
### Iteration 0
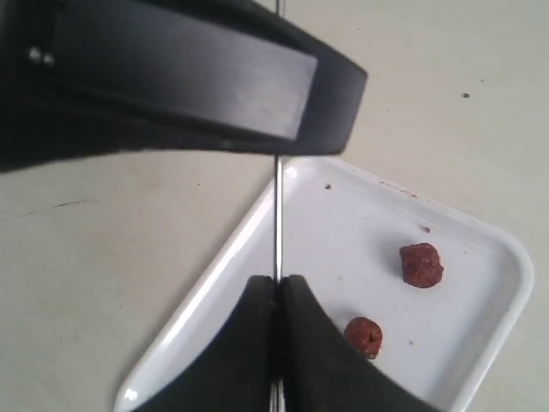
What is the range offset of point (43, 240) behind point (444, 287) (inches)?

7.0 inches.


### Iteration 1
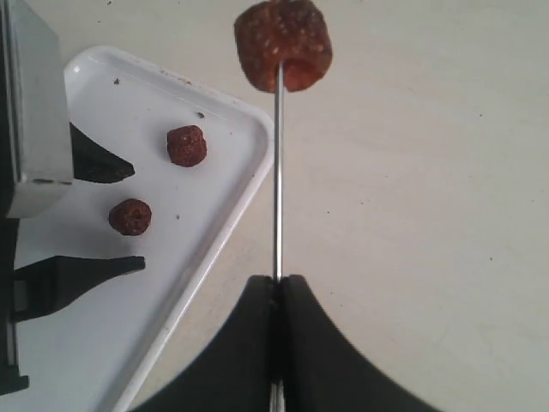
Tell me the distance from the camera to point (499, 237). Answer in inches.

8.9 inches.

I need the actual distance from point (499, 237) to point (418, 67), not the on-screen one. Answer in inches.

4.6 inches.


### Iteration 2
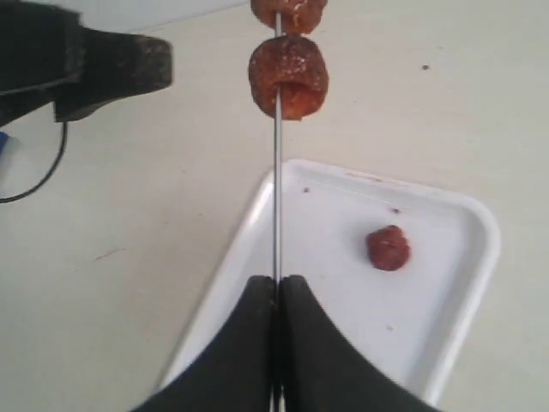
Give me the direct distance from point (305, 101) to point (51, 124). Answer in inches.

33.3 inches.

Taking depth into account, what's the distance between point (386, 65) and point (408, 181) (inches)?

4.3 inches.


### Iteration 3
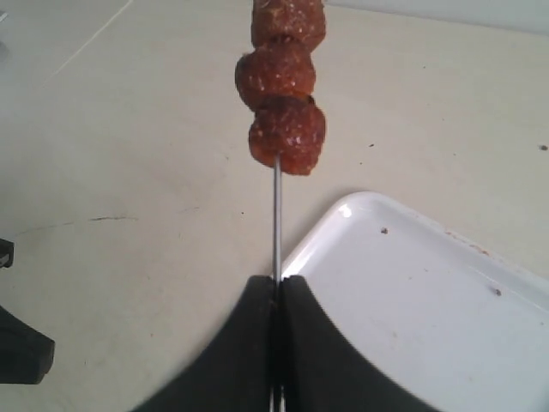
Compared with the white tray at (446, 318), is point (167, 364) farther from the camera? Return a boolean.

True

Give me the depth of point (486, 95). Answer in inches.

13.8 inches.

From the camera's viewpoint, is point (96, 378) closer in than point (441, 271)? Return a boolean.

False

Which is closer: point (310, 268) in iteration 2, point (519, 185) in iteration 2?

Point (519, 185) in iteration 2.

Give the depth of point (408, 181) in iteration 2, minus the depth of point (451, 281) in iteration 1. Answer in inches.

2.3 inches.

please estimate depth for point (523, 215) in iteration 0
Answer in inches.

10.7 inches.

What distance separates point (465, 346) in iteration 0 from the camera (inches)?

9.8 inches.

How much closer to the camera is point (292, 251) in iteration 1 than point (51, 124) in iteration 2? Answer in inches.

23.0 inches.

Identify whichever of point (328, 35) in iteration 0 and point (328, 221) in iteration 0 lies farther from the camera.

Point (328, 35) in iteration 0.

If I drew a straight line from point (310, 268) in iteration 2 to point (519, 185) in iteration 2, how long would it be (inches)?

5.6 inches.

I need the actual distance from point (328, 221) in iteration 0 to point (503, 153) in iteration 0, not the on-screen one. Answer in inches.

5.1 inches.

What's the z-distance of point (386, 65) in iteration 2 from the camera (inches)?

13.4 inches.

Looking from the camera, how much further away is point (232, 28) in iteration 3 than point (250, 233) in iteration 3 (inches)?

7.7 inches.

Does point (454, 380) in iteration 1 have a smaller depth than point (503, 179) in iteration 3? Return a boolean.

True

